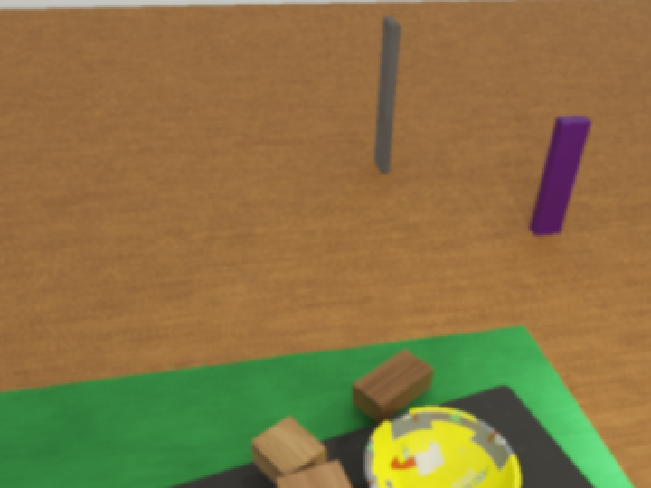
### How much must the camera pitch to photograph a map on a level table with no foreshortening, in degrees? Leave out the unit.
57

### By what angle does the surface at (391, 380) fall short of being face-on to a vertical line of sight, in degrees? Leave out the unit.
0

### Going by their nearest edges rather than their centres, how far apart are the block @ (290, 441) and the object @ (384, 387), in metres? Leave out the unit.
0.08

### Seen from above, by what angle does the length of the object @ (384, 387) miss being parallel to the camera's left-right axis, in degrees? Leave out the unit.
42

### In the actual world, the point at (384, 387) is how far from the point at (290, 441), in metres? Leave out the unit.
0.12

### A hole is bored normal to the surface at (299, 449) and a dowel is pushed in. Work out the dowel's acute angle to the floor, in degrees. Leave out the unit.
90

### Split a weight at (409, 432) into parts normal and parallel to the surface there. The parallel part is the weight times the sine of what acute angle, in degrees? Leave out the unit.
56

